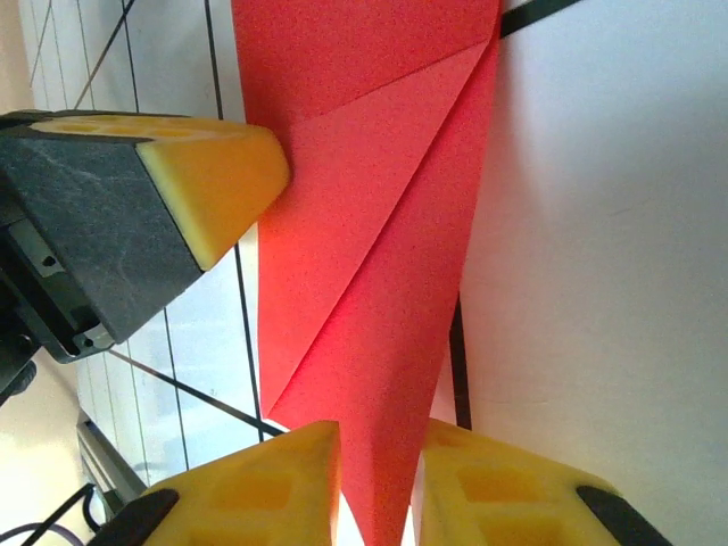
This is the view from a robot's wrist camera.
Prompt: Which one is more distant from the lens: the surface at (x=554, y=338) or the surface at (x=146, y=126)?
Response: Looks like the surface at (x=146, y=126).

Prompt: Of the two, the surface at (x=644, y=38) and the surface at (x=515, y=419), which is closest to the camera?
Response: the surface at (x=644, y=38)

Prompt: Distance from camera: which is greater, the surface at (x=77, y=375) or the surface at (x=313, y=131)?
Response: The surface at (x=77, y=375) is further away.

